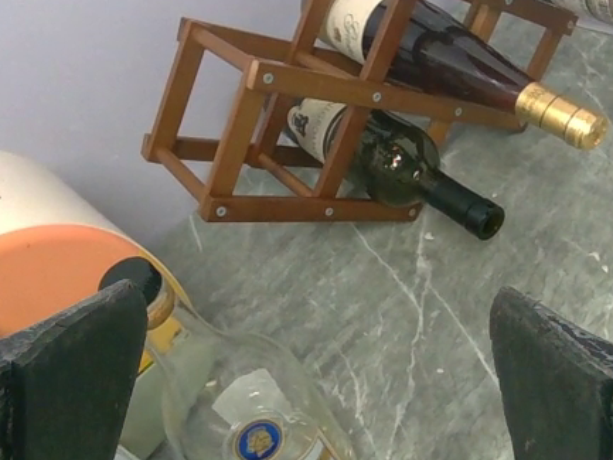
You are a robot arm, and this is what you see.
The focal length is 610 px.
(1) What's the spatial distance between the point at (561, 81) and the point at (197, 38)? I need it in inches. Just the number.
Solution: 15.8
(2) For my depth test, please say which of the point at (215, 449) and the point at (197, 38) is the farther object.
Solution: point at (197, 38)
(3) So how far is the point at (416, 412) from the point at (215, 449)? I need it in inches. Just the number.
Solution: 7.3
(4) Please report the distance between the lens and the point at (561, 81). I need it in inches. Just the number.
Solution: 25.8
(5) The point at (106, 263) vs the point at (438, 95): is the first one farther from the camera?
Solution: no
